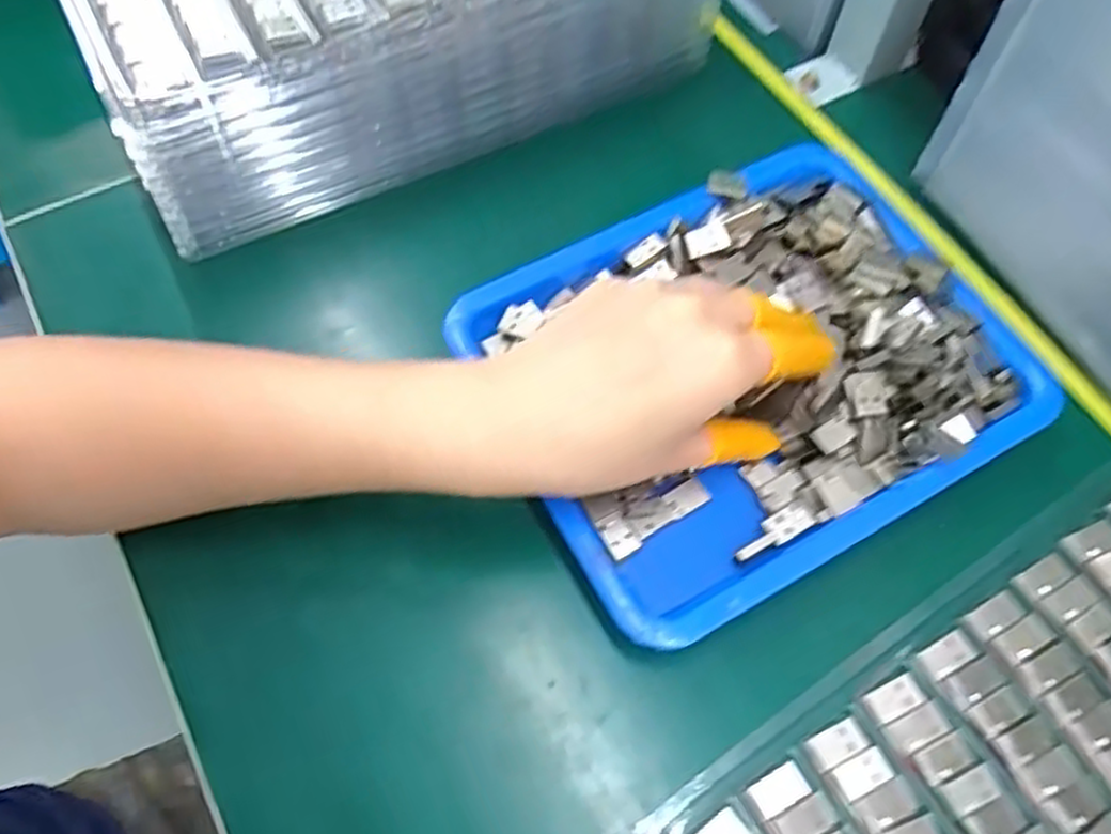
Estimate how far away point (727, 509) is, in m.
0.341
